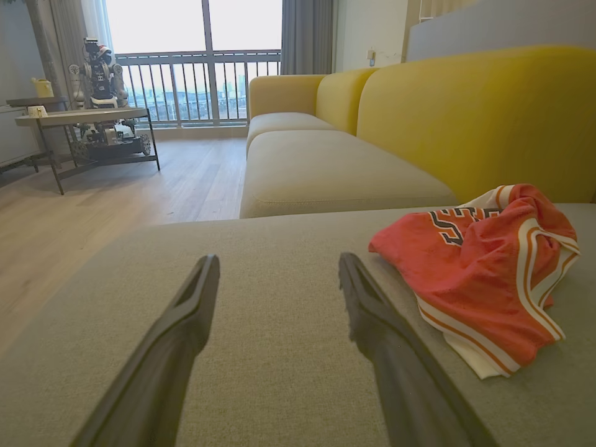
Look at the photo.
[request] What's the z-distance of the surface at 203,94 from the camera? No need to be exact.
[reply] By my estimate, the surface at 203,94 is 3892 millimetres from the camera.
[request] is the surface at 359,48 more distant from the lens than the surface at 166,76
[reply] no
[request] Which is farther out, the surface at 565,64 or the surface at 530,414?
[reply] Out of the surface at 565,64 and the surface at 530,414, the one further from the camera is the surface at 565,64.
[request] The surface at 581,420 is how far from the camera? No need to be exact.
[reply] The camera depth at the surface at 581,420 is 223 millimetres.
